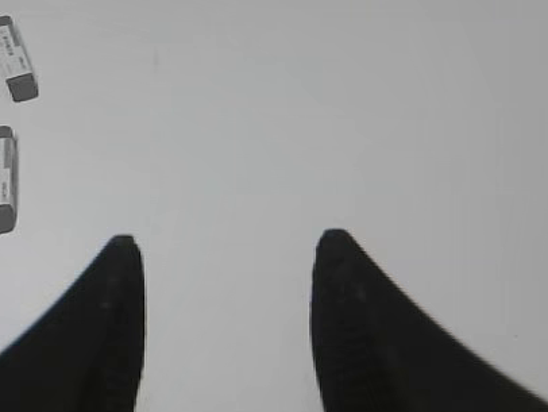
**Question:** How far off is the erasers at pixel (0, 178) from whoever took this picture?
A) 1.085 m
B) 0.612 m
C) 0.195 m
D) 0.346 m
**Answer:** D)

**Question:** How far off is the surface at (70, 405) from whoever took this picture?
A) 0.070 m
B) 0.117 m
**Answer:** A)

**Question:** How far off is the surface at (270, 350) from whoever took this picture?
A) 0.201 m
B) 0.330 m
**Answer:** B)

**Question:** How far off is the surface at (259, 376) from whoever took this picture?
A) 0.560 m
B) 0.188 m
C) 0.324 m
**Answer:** C)

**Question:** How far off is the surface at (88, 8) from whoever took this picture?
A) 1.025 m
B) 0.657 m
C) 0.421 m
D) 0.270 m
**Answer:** C)

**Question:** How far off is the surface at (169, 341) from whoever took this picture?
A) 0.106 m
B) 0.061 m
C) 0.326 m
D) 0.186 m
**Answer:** C)

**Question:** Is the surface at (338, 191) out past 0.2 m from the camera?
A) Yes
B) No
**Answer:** A)

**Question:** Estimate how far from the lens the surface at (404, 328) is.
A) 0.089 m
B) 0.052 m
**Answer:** A)

